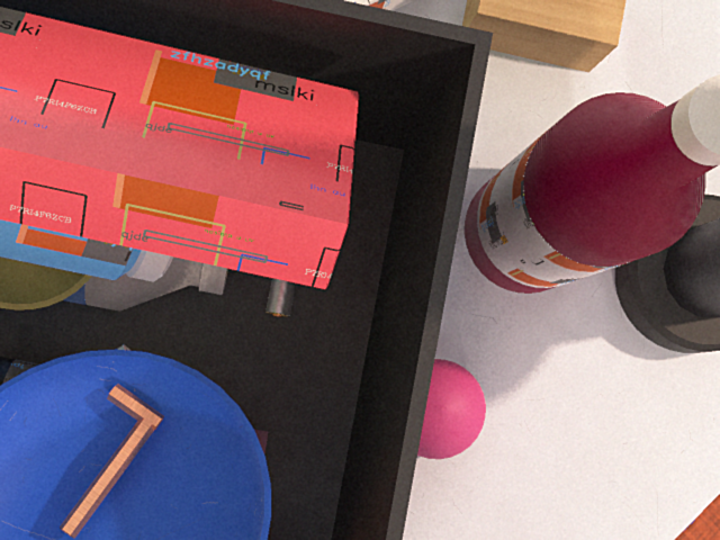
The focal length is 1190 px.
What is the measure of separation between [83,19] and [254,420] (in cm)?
24.9

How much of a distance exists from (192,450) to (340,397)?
5.63 inches

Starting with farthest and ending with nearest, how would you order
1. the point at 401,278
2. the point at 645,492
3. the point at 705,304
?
the point at 645,492
the point at 705,304
the point at 401,278

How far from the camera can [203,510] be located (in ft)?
1.842

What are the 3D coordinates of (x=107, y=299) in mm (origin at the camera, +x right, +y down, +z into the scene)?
(-135, 16, 638)

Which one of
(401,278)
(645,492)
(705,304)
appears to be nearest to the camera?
(401,278)

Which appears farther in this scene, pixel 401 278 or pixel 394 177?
pixel 394 177

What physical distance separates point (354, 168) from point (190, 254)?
0.241 meters

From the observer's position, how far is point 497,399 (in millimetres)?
708

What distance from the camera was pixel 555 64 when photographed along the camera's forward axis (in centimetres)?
73.3

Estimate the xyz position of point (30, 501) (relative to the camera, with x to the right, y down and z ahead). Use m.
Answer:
(-0.157, 0.110, 0.568)

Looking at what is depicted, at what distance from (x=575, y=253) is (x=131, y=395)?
8.70 inches

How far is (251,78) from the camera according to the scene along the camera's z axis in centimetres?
52.3

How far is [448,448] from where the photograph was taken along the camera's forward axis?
655mm

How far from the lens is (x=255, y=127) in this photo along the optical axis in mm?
499

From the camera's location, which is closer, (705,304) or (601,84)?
(705,304)

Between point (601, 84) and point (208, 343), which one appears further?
point (601, 84)

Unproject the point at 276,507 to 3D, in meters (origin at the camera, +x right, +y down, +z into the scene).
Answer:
(-0.048, 0.137, 0.685)

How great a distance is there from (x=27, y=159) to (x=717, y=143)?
0.256 meters

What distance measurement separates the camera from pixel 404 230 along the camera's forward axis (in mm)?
627

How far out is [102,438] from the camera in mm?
580

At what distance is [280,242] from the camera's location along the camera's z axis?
1.569 ft

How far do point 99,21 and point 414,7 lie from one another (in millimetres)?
227
